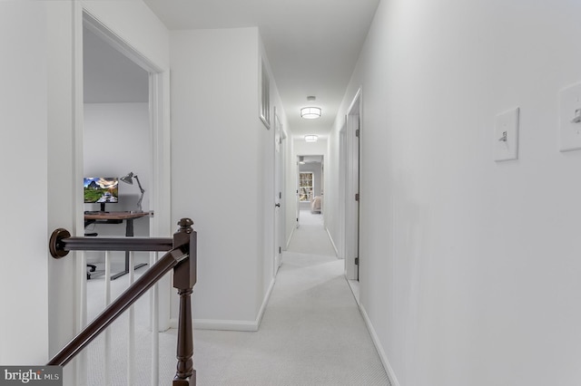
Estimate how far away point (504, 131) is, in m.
0.810
